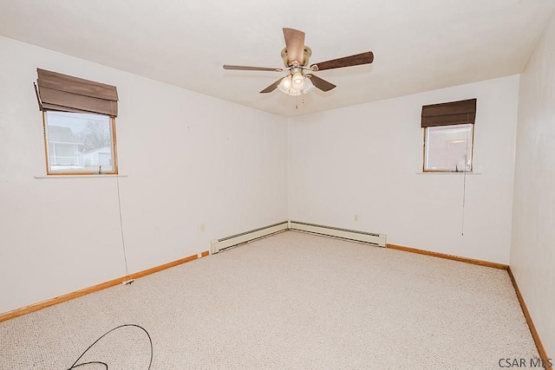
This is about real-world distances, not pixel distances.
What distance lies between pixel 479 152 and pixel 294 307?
3.05 metres

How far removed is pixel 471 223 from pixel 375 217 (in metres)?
1.26

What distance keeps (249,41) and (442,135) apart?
2.97 m

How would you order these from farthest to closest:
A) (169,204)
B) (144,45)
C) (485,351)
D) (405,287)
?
(169,204), (405,287), (144,45), (485,351)

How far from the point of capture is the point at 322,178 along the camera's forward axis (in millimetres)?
4645

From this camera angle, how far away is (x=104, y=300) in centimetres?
236

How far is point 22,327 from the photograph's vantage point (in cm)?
194

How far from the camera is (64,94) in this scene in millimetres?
2262

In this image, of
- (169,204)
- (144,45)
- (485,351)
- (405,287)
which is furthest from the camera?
(169,204)

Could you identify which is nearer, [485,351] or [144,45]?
[485,351]

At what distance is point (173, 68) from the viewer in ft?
8.62

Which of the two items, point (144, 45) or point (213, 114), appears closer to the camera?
point (144, 45)

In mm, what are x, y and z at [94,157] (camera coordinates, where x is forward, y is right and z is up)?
(2553, -1942, 295)

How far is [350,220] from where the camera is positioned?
4301mm

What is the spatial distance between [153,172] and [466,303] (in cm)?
362

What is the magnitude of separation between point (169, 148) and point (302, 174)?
264 cm

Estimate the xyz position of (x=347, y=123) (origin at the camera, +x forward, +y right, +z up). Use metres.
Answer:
(4.25, 1.24, 1.09)

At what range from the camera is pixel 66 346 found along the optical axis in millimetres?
1743

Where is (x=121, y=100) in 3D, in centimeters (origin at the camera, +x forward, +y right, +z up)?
(269, -175, 94)

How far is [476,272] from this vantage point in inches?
115

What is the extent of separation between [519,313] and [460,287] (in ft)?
1.67

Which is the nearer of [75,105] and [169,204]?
[75,105]

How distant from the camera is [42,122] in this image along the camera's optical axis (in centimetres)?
219
